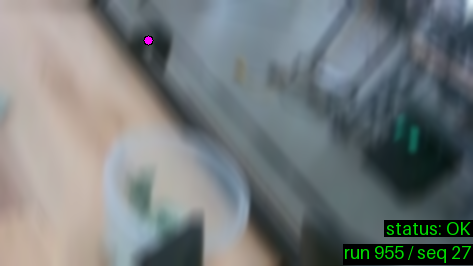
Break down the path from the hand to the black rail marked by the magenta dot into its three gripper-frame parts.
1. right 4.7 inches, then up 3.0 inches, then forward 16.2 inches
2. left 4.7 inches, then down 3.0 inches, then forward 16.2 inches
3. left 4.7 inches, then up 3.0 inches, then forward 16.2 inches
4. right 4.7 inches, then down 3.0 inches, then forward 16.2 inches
3.
